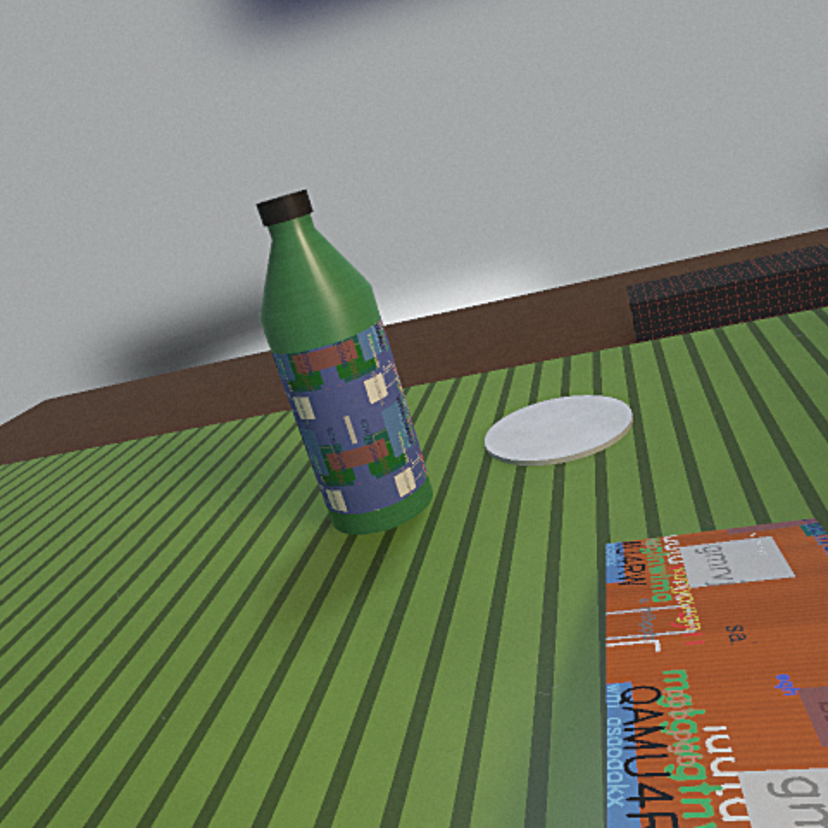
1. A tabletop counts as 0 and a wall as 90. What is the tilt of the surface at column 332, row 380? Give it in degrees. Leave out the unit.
90
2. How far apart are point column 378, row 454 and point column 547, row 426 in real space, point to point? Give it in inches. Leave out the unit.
5.6
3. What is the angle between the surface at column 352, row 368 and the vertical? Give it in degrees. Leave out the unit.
0
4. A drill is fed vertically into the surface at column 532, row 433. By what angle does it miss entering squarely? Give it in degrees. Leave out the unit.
0
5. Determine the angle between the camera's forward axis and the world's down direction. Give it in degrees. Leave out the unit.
70
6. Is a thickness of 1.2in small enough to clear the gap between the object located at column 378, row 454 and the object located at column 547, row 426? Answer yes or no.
Yes
